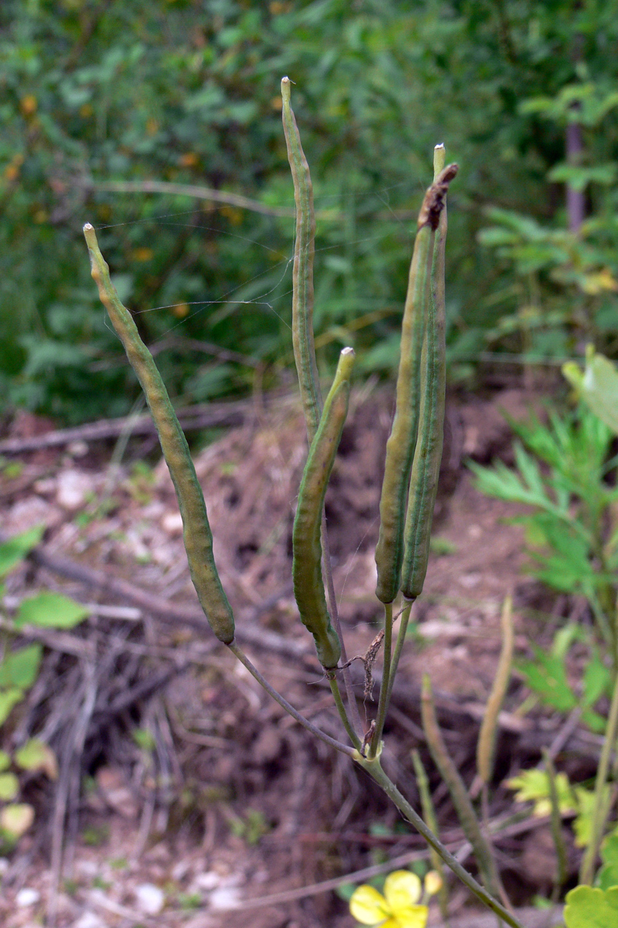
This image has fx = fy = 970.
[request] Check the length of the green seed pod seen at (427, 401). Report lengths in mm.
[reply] 70 mm
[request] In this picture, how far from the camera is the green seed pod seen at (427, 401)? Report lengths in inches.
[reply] 6.2 in
